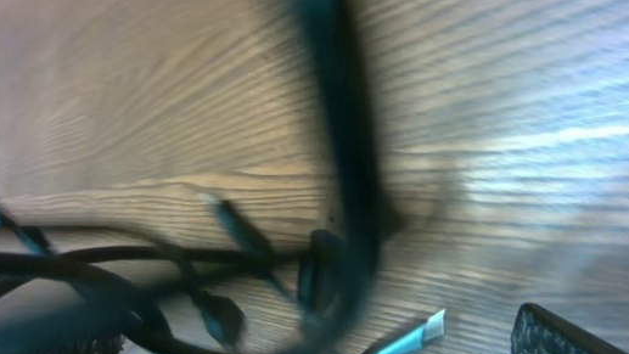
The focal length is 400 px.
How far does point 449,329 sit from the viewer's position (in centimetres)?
20.9

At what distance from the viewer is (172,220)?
1.206ft

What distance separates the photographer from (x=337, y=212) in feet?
0.838

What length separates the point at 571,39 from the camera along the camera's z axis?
0.178 m

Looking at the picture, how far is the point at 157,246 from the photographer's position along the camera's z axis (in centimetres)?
38.2

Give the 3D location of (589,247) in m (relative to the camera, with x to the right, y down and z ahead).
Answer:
(0.123, 0.031, 0.172)

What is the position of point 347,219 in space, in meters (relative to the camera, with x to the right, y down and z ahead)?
(0.021, 0.027, 0.251)

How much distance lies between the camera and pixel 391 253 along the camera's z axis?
0.231 meters

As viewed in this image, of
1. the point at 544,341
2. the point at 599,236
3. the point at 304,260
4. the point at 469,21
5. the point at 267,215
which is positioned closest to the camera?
the point at 544,341

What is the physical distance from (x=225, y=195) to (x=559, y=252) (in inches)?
9.26

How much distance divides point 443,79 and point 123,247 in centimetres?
36.5

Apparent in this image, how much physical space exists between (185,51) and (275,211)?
0.183 metres

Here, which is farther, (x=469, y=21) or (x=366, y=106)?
(x=366, y=106)

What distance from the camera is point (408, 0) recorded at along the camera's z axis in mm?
229

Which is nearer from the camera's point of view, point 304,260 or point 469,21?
point 469,21

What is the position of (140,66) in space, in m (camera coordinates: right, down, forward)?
(-0.181, -0.115, 0.412)

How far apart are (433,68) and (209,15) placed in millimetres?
217

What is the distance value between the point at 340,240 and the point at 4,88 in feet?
2.418

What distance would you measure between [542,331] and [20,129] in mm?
768

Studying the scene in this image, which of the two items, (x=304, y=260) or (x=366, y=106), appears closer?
(x=366, y=106)

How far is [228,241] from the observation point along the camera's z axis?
0.319 m

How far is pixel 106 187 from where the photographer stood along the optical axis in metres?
0.448

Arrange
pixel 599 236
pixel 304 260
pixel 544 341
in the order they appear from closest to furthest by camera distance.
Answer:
1. pixel 544 341
2. pixel 599 236
3. pixel 304 260
